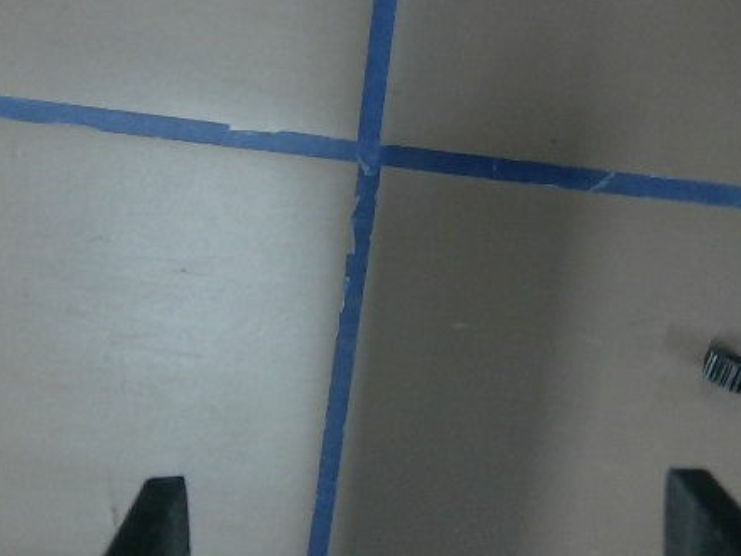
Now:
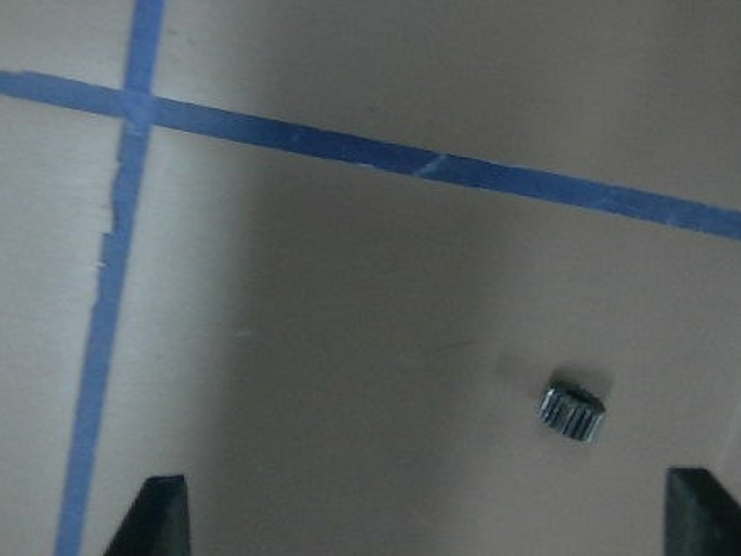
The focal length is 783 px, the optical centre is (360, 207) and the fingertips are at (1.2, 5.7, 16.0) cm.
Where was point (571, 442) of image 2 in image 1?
[729, 396]
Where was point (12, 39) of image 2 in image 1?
[271, 108]
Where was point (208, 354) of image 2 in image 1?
[432, 344]
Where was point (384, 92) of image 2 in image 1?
[563, 128]
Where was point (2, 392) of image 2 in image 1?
[268, 386]
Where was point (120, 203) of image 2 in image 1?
[359, 229]
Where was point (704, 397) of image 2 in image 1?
out of view
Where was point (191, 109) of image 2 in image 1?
[412, 151]
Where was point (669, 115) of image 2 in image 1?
out of view
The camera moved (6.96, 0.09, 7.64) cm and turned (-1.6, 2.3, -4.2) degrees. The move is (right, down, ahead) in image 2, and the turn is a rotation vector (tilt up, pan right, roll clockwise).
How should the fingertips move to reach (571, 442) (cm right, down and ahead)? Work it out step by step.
Same point in image 1: (729, 396)
Lens distortion: small
Without the rotation = (729, 396) rotated by (1.6, -2.3, 4.2) degrees = (675, 395)
Disparity in x = 675 - 571 = 104 px
Pixels from centre = 675 - 360 = 315 px
Depth = (focal length * move right - pixels from centre * move ahead) / disparity = (783 * 6.96 - 315 * 7.64) / 104 = (5449.68 - 2406.6) / 104 = 3043.08 / 104 = 29.3 cm
Right of the camera = (x - centre x) * depth / focal length = (571 - 360) * 29.3 / 783 = 7.9 cm
Down from the camera = (y - centre y) * depth / focal length = (442 - 207) * 29.3 / 783 = 8.8 cm
From the fingertips = (right, down, depth) - fingertips = (7.9, 8.8, 29.3) - (1.2, 5.7, 16.0) = (6.7, 3.1, 13.3) cm
Between the fingers? no
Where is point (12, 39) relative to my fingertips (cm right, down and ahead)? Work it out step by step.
Same point in image 1: (271, 108)
Lens distortion: small
Without the rotation = (271, 108) rotated by (1.6, -2.3, 4.2) degrees = (247, 78)
Disparity in x = 247 - 12 = 235 px
Pixels from centre = 247 - 360 = -113 px
Depth = (focal length * move right - pixels from centre * move ahead) / disparity = (783 * 6.96 - (-113) * 7.64) / 235 = (5449.68 - (-863.32)) / 235 = 6313 / 235 = 26.9 cm
Right of the camera = (x - centre x) * depth / focal length = (12 - 360) * 26.9 / 783 = -12.0 cm
Down from the camera = (y - centre y) * depth / focal length = (39 - 207) * 26.9 / 783 = -5.8 cm
From the fingertips = (right, down, depth) - fingertips = (-12.0, -5.8, 26.9) - (1.2, 5.7, 16.0) = (-13.2, -11.5, 10.9) cm
Between the fingers? no
